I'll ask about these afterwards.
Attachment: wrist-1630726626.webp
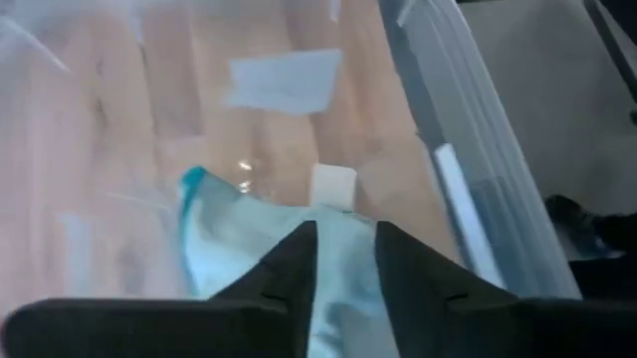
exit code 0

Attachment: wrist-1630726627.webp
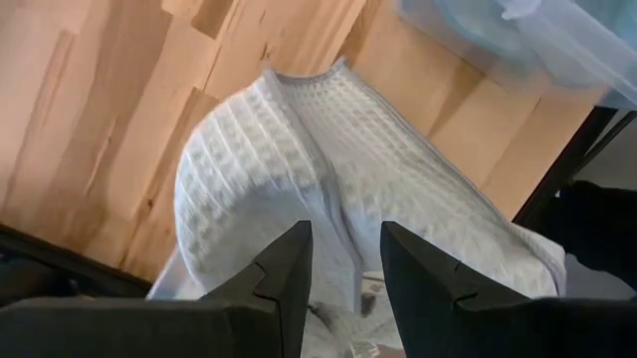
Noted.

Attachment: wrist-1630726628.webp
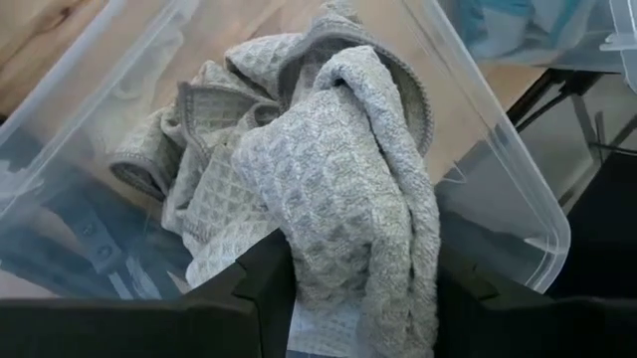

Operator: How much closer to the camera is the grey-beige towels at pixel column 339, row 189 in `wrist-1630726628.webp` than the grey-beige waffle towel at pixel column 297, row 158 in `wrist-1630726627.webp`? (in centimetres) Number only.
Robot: 5.3
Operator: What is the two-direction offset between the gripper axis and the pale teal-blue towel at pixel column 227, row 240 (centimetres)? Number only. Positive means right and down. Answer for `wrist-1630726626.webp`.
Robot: (-7.6, +6.0)
